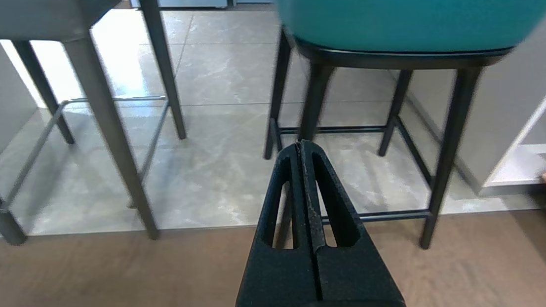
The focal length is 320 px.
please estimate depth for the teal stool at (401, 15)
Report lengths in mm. 404 mm
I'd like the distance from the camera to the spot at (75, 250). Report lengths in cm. 82.5 cm
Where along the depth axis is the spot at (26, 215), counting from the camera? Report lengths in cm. 89.7 cm
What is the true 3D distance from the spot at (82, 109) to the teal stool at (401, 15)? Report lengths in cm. 129.0 cm
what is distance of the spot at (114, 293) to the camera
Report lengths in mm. 746 mm
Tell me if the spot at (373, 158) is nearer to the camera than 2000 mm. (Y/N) Y
